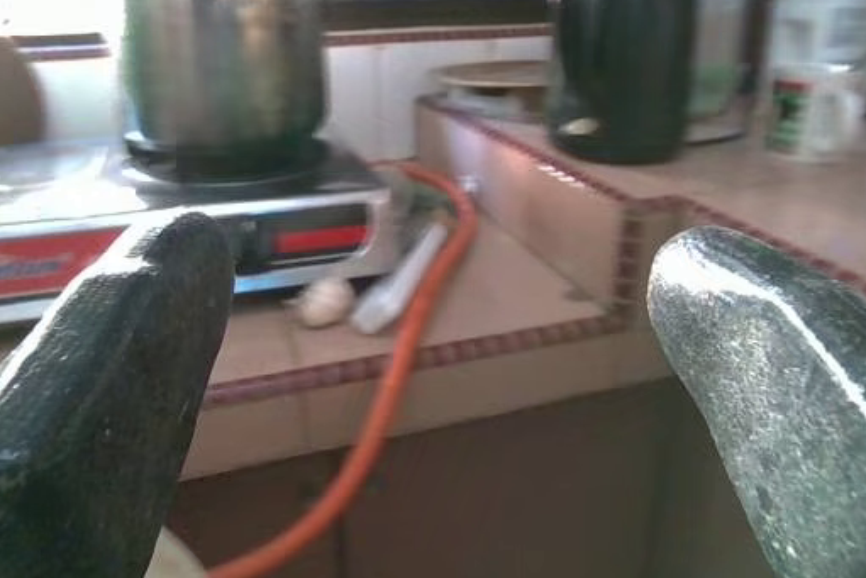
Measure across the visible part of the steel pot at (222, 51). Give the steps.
Actual size ≈ 19.2 cm
Edge pixels: (123, 35), (323, 69)
Size in pixels = √((323 − 123)² + (69 − 35)²) = 203 px
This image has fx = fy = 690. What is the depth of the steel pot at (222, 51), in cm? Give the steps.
Distance from the camera = focal length × actual size ÷ size in pixels = 690 × 19.2 ÷ 203 = 65.3 cm
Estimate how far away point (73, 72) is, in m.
0.890
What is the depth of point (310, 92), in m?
0.697
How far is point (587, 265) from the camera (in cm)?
62.4
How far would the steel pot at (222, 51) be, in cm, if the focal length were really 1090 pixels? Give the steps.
Distance from the camera = focal length × actual size ÷ size in pixels = 1090 × 19.2 ÷ 203 = 103.1 cm
